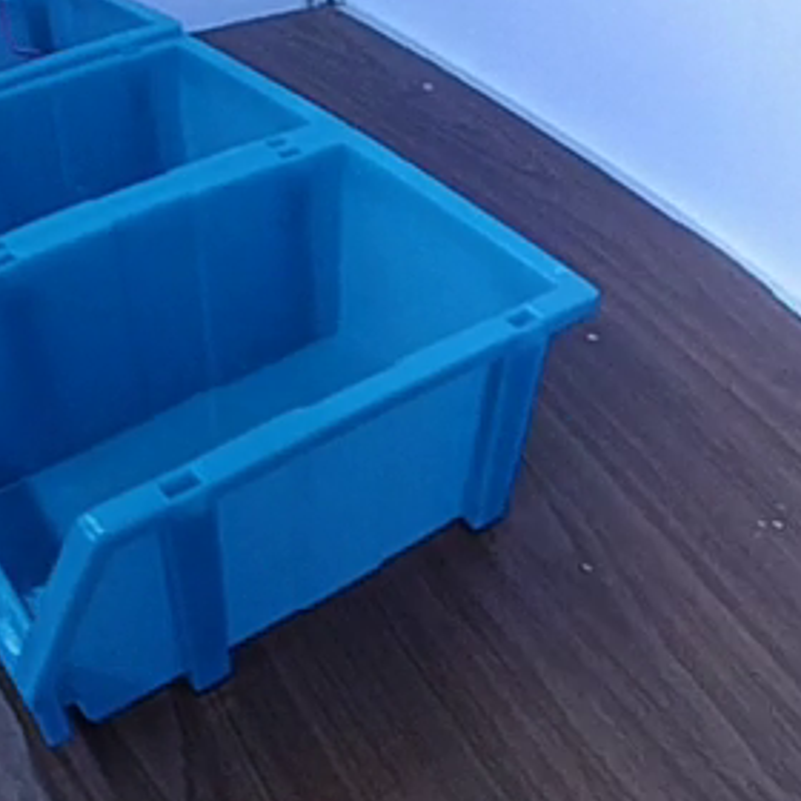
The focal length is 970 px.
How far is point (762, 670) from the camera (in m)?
0.351
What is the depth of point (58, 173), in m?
0.510
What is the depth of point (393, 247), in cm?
41.3
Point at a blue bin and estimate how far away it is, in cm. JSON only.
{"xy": [193, 399], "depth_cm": 45.8}
